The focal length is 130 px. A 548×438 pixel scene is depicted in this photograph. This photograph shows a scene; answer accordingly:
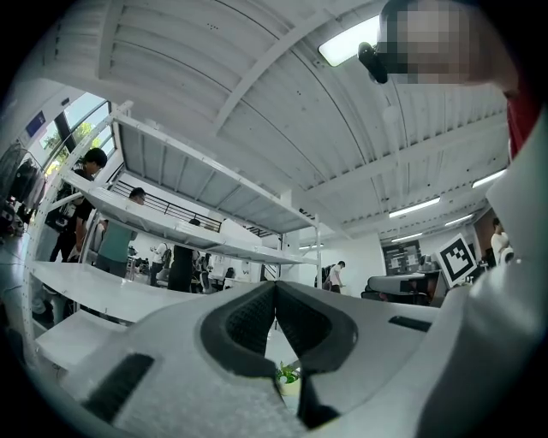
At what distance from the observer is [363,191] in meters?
2.396

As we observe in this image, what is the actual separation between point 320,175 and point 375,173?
0.927 meters

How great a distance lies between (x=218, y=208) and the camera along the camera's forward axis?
4.249 feet

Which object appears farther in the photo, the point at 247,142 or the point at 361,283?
the point at 361,283

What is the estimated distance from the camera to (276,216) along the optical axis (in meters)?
1.350

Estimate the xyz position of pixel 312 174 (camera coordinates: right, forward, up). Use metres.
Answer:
(0.684, 2.179, 0.789)

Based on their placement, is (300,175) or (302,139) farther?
(300,175)

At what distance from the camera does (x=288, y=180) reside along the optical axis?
225.9 cm

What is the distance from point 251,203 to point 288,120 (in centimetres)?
117.6

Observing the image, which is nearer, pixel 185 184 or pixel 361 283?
pixel 185 184

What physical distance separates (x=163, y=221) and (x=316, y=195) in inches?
95.57

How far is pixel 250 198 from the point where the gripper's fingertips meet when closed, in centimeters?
102.9

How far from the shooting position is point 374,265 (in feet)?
12.118

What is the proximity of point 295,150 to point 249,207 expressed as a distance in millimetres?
1200

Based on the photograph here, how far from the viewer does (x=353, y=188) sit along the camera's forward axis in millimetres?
2373

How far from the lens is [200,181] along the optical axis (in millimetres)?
912

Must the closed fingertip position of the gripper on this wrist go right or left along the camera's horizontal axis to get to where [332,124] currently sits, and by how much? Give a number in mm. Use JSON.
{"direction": "right", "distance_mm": 737}

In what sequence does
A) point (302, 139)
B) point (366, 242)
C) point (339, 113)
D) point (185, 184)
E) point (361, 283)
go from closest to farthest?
point (185, 184) → point (339, 113) → point (302, 139) → point (361, 283) → point (366, 242)

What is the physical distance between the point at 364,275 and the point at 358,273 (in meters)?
0.223

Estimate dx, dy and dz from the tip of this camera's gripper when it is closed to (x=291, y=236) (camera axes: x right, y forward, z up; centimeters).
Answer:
(25.4, 175.4, -21.7)

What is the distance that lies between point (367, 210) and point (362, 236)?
1.799 meters

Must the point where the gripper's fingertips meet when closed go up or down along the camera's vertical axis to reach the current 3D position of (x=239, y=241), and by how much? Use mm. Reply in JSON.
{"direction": "down", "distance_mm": 81}

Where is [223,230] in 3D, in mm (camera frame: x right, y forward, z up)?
(-2768, 6883, -690)

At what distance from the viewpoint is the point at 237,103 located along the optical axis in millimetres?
1189

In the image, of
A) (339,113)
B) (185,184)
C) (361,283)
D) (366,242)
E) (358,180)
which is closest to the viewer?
(185,184)

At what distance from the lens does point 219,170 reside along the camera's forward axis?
2.466 ft

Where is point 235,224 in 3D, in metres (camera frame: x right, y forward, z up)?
(-1.929, 6.274, -0.320)
